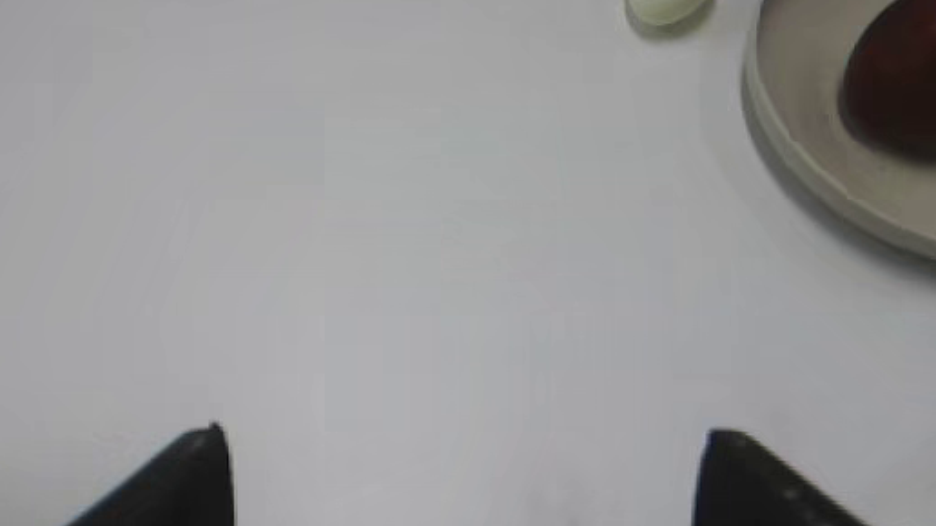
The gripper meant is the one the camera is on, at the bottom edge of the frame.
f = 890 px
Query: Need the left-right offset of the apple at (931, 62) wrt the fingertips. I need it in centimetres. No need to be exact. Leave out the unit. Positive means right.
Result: 20
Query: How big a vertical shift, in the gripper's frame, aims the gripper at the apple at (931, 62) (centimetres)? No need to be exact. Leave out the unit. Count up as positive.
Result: 2
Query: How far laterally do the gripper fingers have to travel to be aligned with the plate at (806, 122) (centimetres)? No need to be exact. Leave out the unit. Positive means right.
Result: 17
